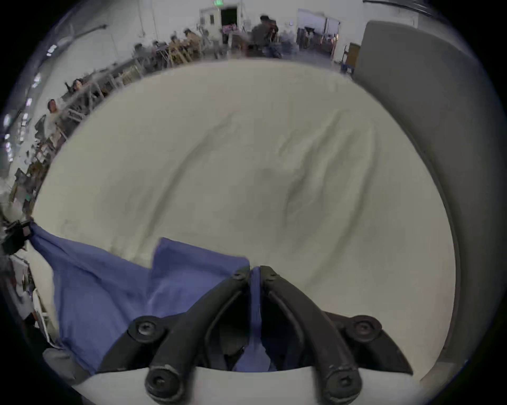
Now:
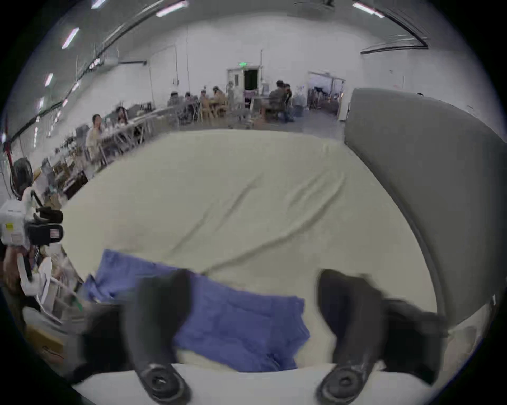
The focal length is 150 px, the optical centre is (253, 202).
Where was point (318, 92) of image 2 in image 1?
[309, 33]
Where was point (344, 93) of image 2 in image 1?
[340, 35]
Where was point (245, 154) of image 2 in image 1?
[204, 90]
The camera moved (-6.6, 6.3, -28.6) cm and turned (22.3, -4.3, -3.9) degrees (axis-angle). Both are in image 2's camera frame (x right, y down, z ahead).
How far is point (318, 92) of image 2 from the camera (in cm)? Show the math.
Same point in image 1: (309, 33)
Lens distortion: too large to triangulate
Estimated depth ≈ 512.3 cm
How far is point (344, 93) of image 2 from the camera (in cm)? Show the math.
Same point in image 1: (340, 35)
Lens distortion: too large to triangulate
Estimated depth ≈ 477.4 cm
